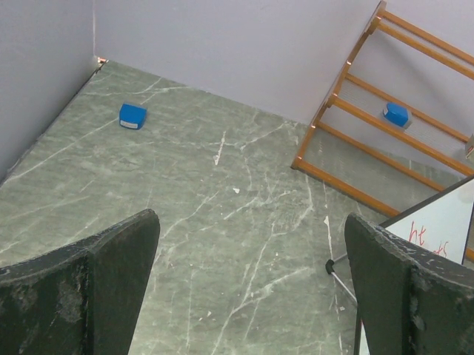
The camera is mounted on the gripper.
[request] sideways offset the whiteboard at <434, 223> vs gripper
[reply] 23.7 cm to the right.
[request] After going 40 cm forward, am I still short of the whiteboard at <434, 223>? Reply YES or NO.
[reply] NO.
